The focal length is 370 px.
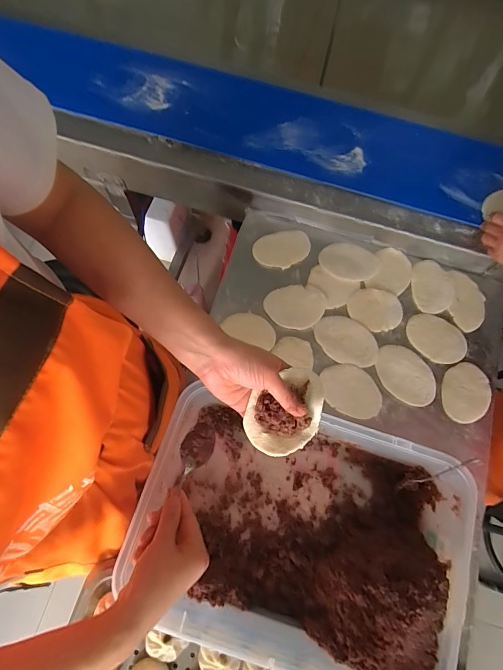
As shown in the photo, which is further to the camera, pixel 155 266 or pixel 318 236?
pixel 318 236

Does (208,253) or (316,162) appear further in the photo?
(208,253)

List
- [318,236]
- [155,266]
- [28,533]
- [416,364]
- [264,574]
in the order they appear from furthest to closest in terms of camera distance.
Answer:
[318,236] > [416,364] > [264,574] > [155,266] > [28,533]

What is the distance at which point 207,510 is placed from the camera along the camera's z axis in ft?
1.726

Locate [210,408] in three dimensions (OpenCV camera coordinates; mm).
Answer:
(-62, 113, 558)

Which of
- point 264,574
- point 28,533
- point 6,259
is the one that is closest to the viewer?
point 6,259

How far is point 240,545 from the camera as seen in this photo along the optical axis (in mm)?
513

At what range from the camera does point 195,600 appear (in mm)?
441

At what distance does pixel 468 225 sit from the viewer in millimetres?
621

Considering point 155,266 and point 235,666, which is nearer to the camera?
point 155,266

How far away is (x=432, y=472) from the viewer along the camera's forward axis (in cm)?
47.2

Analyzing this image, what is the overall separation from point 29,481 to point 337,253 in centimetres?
56.1

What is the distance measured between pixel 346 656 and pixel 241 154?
28.50 inches

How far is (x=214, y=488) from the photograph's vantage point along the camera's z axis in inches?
21.23

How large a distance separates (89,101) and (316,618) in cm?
86.7

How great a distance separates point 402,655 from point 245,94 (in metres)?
0.828

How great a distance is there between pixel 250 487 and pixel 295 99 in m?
0.662

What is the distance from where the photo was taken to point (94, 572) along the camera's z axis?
48.8cm

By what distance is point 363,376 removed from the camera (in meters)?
0.595

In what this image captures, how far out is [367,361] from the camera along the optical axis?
0.605 m

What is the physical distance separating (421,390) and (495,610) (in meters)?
1.007

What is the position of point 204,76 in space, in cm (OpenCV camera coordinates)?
(-8.4, -46.0, 65.3)

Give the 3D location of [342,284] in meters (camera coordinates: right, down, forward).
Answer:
(0.158, -0.087, 0.634)
